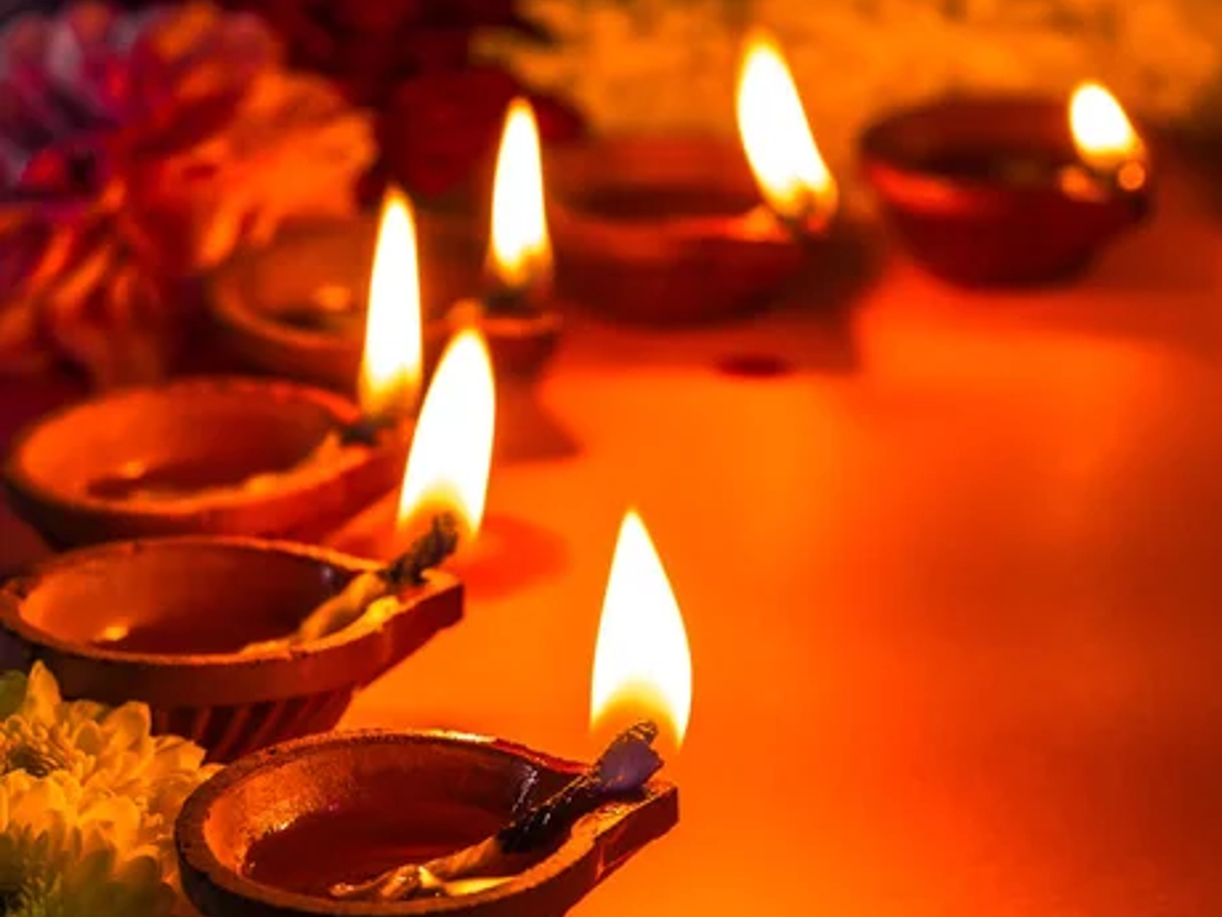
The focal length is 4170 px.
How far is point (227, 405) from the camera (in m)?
0.708
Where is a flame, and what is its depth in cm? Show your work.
Pixel: (641, 641)
Edges: (633, 511), (676, 745)
Span in the image = sqrt((676 - 633)^2 + (745 - 511)^2) = 238 px
Actual span: about 3.4 cm
Distance from the camera = focal length * actual span / span in the image = 4170 * 3.4 / 238 = 59.6 cm
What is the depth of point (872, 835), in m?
0.624
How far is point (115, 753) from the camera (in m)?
0.577
